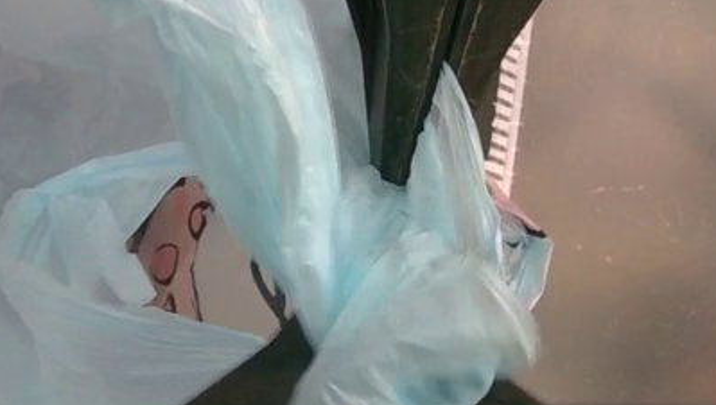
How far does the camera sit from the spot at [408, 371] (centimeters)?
8.9 centimeters.

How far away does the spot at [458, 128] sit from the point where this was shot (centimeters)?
13.4 centimeters.

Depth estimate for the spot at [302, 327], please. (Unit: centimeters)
11.3 centimeters.

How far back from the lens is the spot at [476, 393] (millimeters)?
89 millimeters.

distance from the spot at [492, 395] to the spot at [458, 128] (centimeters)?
5.8 centimeters.

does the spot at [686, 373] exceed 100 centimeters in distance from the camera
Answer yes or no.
No.

